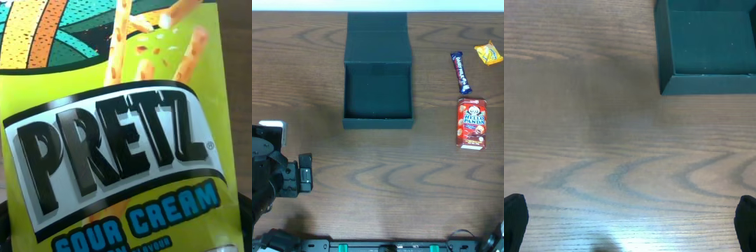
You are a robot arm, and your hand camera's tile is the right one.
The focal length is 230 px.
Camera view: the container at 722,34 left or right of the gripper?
My answer: right.
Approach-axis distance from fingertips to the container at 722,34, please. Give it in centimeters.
Around 40.6 cm forward.
